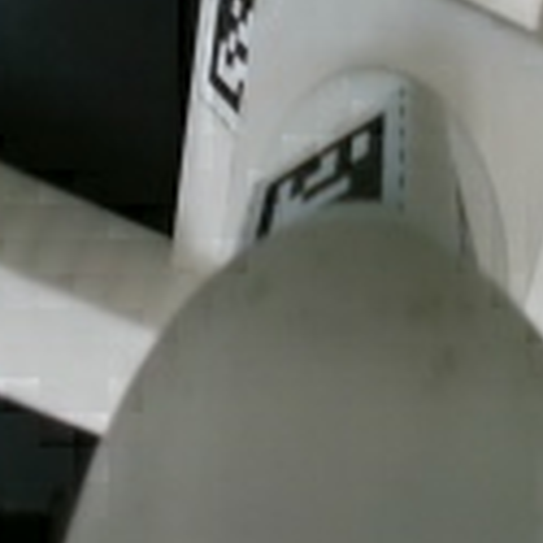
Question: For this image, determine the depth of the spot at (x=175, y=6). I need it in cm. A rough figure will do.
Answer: 18 cm.

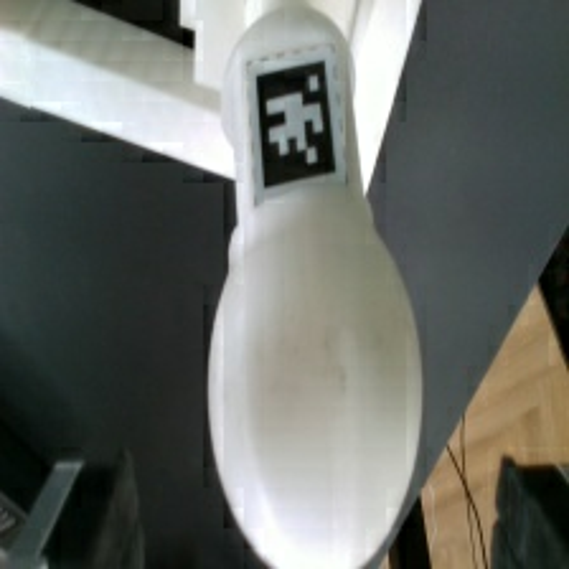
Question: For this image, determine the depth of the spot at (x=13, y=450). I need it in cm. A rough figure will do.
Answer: 35 cm.

